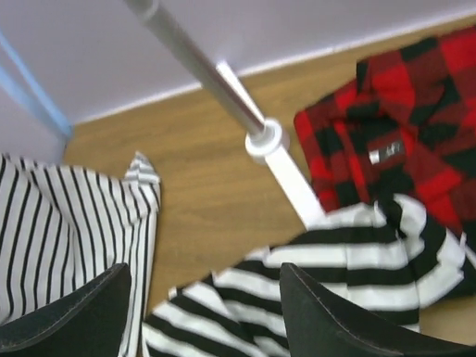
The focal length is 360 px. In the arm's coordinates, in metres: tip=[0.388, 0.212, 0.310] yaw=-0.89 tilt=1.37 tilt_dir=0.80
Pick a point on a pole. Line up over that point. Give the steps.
Pole: pixel (156, 19)
Spot straight below the gripper: (358, 349)
Error right in the picture ≈ -0.069 m
Error up in the picture ≈ 0.254 m
Picture right, in the arm's axes = (cos(yaw), sin(yaw)) = (cos(-0.89), sin(-0.89)) = (0.629, -0.777)
Picture up, in the arm's axes = (-sin(yaw), cos(yaw)) = (0.777, 0.629)
Move = error right * picture right + error up * picture up = -0.069 * (0.629, -0.777) + 0.254 * (0.777, 0.629) = (0.154, 0.213) m
New position = tip + move = (0.388, 0.212) + (0.154, 0.213) = (0.542, 0.425) m
Length of the move = sqrt(0.154^2 + 0.213^2) = 0.263 m
Lined up before the move (within 0.02 m)? 0.263 >= 0.02, so no
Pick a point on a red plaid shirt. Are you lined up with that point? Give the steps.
Red plaid shirt: pixel (418, 127)
Spot straight below the gripper: (358, 349)
Error right in the picture ≈ 0.109 m
Error up in the picture ≈ 0.211 m
Picture right, in the arm's axes = (cos(yaw), sin(yaw)) = (cos(-0.89), sin(-0.89)) = (0.629, -0.777)
Picture up, in the arm's axes = (-sin(yaw), cos(yaw)) = (0.777, 0.629)
Move = error right * picture right + error up * picture up = 0.109 * (0.629, -0.777) + 0.211 * (0.777, 0.629) = (0.233, 0.048) m
New position = tip + move = (0.388, 0.212) + (0.233, 0.048) = (0.621, 0.260) m
Length of the move = sqrt(0.233^2 + 0.048^2) = 0.238 m
Lined up (within 0.02 m)? 0.238 >= 0.02, so no
